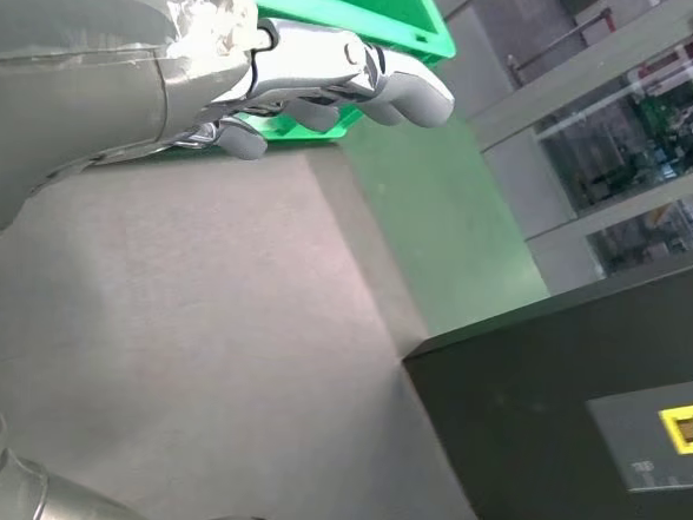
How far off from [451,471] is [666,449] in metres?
0.116

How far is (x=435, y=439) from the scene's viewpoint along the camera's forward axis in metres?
0.308

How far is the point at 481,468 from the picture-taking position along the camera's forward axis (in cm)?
29.6

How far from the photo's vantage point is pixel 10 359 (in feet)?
0.501

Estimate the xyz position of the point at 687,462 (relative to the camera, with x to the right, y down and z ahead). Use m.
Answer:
(0.154, 0.092, 0.234)

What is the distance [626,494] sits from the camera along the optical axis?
252 millimetres

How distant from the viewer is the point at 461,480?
30.6 cm

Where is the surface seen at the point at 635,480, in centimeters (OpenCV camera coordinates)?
(13.9, 10.6, 24.8)

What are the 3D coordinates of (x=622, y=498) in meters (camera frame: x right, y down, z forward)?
(0.135, 0.117, 0.253)

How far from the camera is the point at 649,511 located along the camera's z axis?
0.811ft

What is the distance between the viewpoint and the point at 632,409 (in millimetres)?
242

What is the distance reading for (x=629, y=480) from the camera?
0.249 meters

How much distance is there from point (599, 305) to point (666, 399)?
4.9cm

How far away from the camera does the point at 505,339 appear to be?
272 mm
